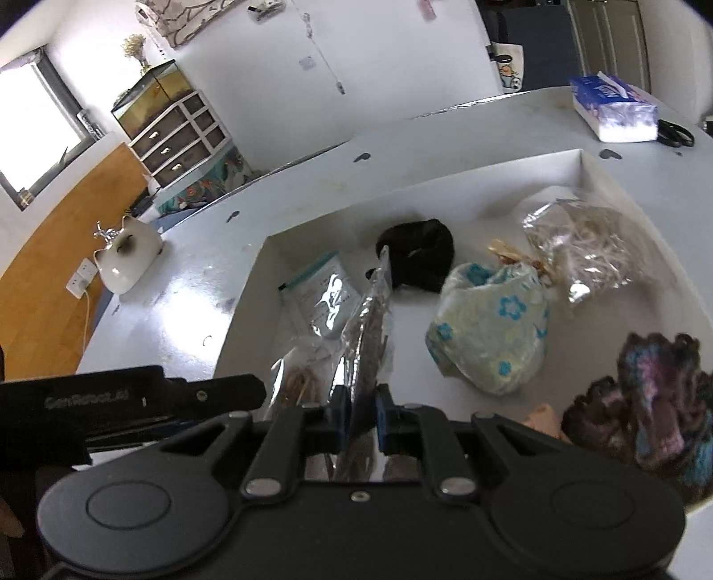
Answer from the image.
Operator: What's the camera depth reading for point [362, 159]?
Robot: around 18.7 inches
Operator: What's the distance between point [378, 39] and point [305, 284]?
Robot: around 45.7 inches
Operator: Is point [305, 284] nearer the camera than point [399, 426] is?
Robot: no
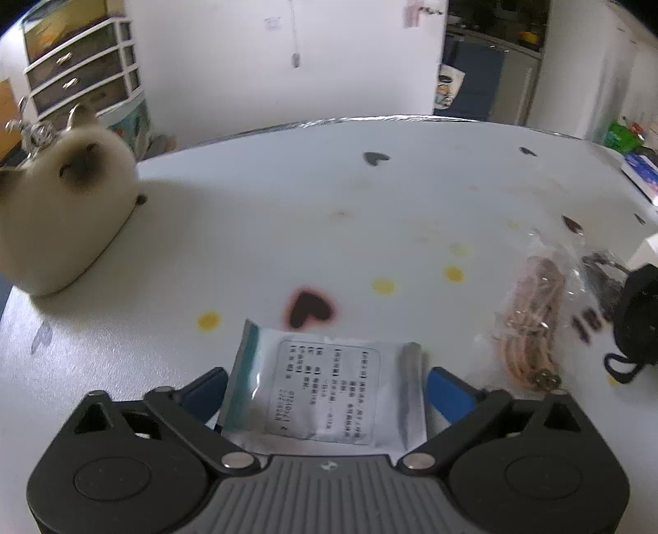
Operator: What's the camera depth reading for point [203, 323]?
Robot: around 6.9 inches
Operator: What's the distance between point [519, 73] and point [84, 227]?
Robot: around 99.6 inches
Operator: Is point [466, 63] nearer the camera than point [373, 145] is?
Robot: no
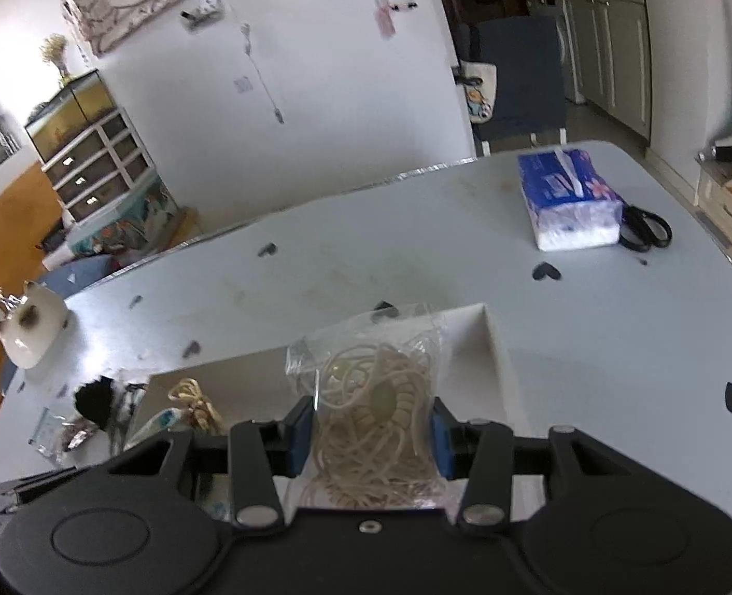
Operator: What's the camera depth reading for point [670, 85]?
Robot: around 44.2 inches
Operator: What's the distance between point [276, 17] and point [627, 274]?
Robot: around 47.3 inches
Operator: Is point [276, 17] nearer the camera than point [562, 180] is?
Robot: no
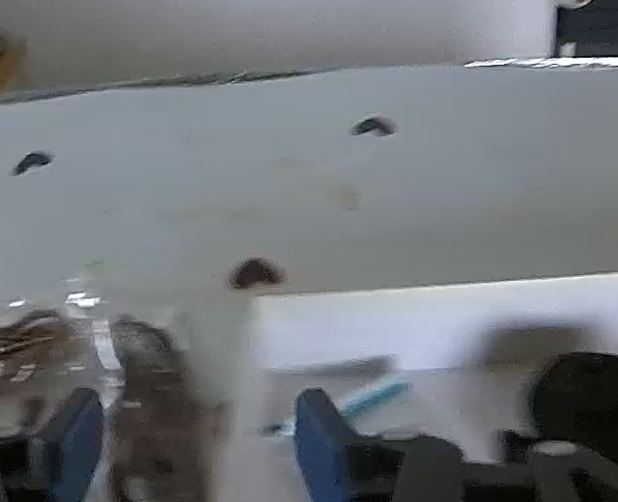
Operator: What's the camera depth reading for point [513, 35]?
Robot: around 54.8 inches
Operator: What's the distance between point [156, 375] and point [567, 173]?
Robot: around 11.8 inches
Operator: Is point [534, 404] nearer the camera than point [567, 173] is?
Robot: yes
